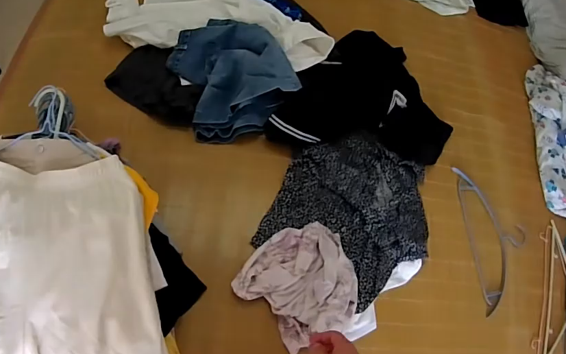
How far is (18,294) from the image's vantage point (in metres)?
0.583

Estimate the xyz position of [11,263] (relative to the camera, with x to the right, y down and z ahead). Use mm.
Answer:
(-450, 133, 587)

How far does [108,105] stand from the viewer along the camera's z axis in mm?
950

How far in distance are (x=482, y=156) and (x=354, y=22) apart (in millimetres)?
534

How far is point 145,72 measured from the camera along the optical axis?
0.996 m

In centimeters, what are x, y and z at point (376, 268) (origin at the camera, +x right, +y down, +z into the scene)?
(19.9, 18.8, 85.9)

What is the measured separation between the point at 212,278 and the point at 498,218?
734mm

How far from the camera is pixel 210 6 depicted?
1060 millimetres

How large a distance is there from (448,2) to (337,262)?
1.119 metres

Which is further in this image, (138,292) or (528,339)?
(528,339)

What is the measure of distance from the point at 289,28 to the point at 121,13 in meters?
0.460

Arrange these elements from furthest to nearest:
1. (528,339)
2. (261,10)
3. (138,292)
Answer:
(261,10)
(528,339)
(138,292)

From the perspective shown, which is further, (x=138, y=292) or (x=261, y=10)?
(x=261, y=10)

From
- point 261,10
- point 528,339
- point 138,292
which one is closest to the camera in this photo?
point 138,292

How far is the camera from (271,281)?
79.5cm

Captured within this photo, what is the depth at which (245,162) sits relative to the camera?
93.7cm

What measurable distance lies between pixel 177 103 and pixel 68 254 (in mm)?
466

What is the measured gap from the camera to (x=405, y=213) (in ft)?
3.032

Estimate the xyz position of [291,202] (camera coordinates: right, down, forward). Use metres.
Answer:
(0.018, 0.054, 0.915)

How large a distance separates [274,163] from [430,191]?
0.387 metres

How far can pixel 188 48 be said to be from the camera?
1013mm

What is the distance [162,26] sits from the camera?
1.016 m
